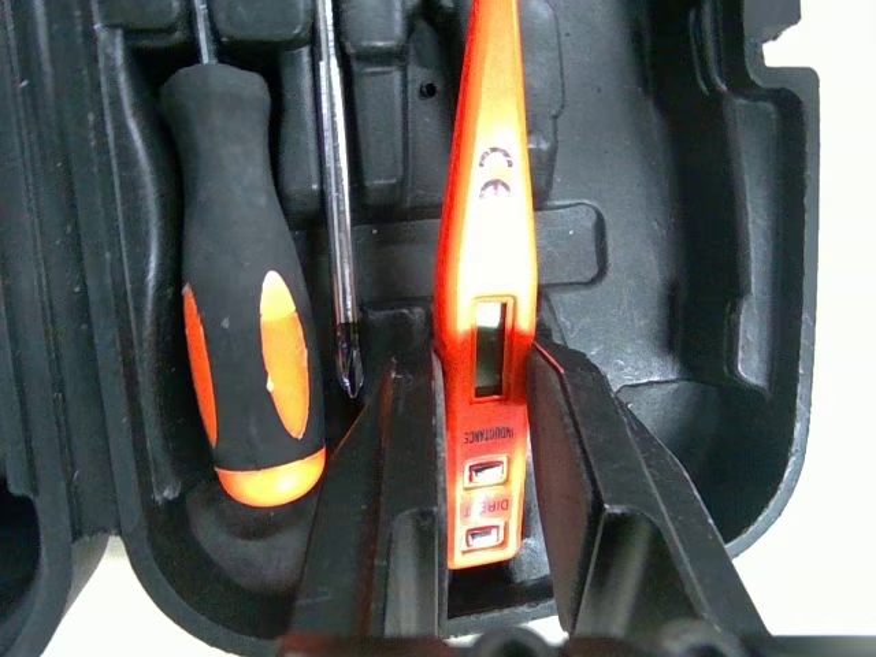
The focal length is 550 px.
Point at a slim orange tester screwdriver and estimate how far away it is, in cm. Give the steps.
Location: (487, 263)
Endpoints: (437, 284), (537, 284)
Apparent span = 537 − 437 = 100 px
Physical span ≈ 1.7 cm
Distance = focal length × physical span / apparent span = 550 × 1.7 / 100 = 9.3 cm
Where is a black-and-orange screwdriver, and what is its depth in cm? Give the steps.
Location: (251, 336)
Endpoints: (182, 260), (293, 244)
Apparent span = √((293 − 182)² + (260 − 244)²) = 112 px
Physical span ≈ 2.0 cm
Distance = focal length × physical span / apparent span = 550 × 2.0 / 112 = 9.8 cm
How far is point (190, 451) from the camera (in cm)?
11.3
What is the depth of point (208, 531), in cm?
11.6
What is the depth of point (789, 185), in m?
0.120
